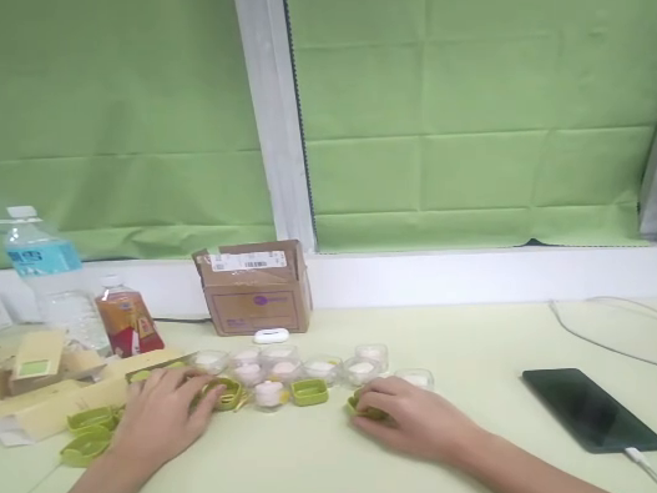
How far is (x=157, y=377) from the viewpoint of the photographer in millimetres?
437

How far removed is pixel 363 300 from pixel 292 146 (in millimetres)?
449

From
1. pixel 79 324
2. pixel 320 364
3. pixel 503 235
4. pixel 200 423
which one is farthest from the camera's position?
pixel 503 235

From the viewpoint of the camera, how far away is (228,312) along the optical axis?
715 millimetres

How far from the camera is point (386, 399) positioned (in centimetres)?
37.1

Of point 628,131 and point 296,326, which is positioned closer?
point 296,326

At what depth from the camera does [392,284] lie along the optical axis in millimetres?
900

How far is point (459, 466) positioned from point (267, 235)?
78.4 cm

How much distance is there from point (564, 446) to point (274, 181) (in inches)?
30.01

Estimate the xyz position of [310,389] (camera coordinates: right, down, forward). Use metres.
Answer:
(-0.024, 0.242, 0.479)

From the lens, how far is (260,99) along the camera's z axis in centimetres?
83.1

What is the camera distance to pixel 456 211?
0.895 m

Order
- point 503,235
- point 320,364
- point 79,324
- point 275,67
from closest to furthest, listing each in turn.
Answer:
point 320,364, point 79,324, point 275,67, point 503,235

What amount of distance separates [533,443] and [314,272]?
24.83 inches

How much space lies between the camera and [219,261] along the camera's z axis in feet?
2.313

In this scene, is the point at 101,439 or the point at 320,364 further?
the point at 320,364

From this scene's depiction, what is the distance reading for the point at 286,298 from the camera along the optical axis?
70.8cm

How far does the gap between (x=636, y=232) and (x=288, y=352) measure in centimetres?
83.6

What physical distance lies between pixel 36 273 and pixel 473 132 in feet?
2.742

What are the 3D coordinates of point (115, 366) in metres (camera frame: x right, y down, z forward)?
(-0.305, 0.227, 0.561)

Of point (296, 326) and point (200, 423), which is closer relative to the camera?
point (200, 423)

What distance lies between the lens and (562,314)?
0.723 meters

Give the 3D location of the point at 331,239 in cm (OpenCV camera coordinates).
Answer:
(0.9, -1.6, 93.1)
